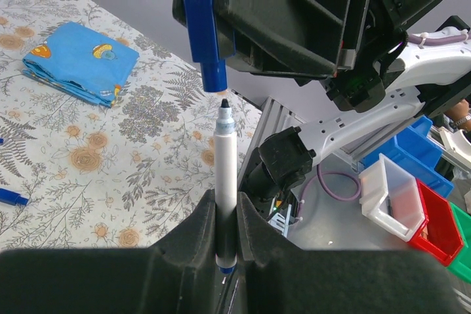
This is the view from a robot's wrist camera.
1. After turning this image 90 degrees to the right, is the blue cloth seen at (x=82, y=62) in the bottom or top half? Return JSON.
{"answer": "top"}
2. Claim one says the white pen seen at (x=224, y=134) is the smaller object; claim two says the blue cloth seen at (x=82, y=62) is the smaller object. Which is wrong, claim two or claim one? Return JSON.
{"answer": "claim two"}
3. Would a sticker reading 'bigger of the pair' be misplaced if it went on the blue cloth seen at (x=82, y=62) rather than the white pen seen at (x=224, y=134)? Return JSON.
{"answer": "no"}
